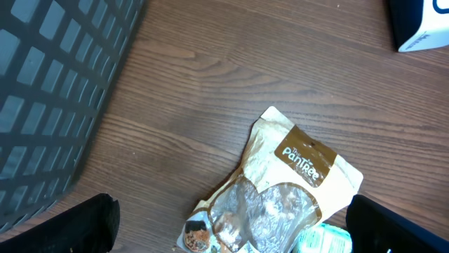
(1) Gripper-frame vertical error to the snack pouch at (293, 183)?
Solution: 0.117 meters down
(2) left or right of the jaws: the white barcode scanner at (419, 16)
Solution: Right
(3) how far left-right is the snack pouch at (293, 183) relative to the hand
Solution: 0.086 meters to the right
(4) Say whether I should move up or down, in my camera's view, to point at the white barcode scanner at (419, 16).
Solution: Up
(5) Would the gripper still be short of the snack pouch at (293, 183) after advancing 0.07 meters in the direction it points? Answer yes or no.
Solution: Yes
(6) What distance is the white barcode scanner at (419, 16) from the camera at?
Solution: 0.294 meters
